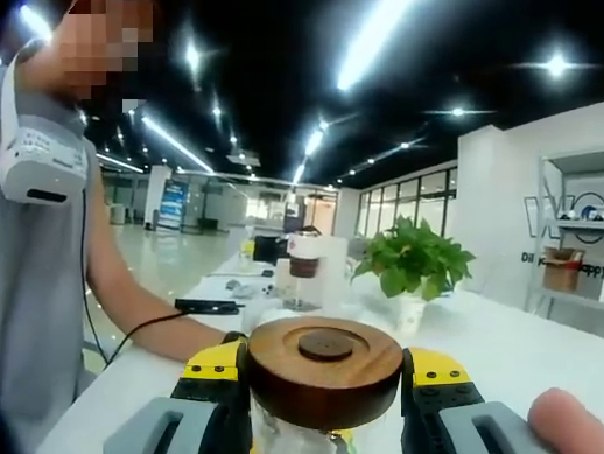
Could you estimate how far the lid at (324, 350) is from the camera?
Approximately 0.10 m
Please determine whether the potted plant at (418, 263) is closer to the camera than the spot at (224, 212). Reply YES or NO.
YES
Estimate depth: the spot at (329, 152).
Approximately 4.91 m
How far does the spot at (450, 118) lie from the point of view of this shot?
Approximately 2.77 m
